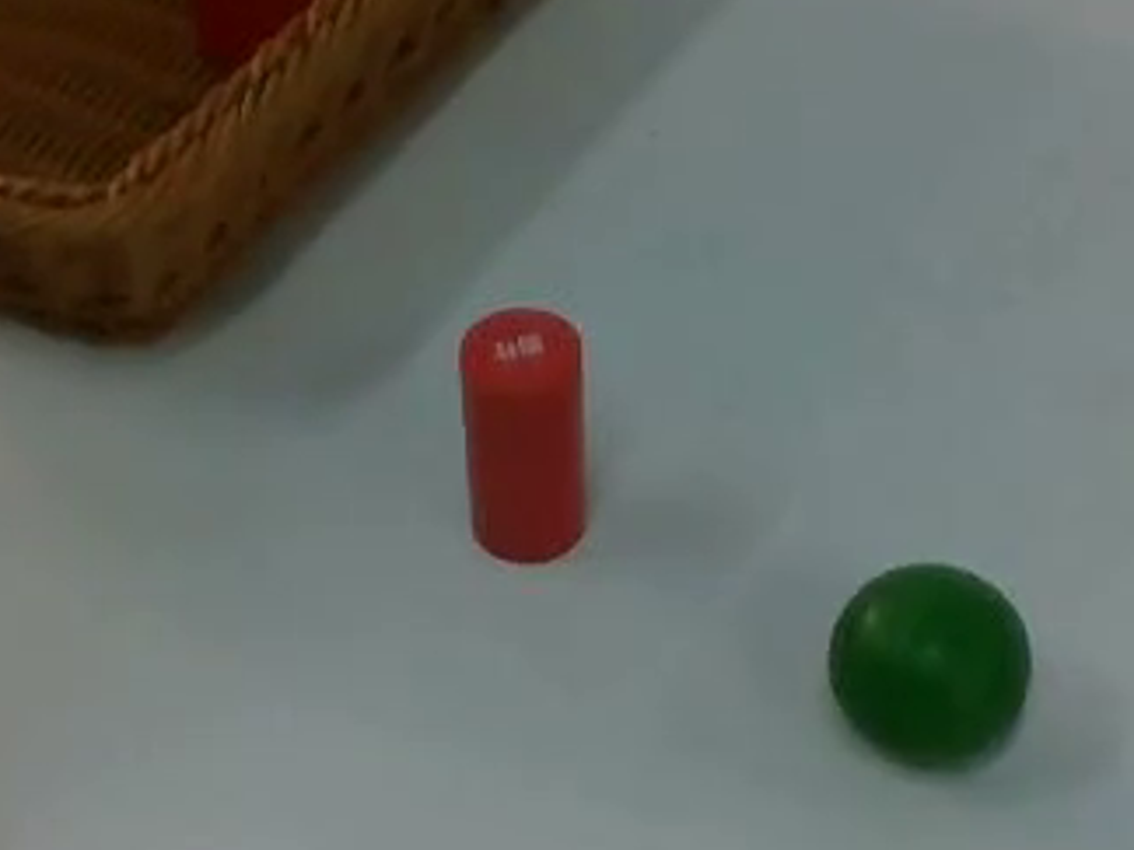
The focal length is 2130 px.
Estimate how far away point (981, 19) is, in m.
0.668
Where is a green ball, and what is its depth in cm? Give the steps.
Pixel: (929, 662)
Endpoints: (931, 564), (931, 767)
Size in pixels = 767 − 564 = 203 px
True size ≈ 4.5 cm
Distance = focal length × true size ÷ size in pixels = 2130 × 4.5 ÷ 203 = 47.2 cm
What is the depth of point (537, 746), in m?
0.492
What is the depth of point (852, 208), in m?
0.612
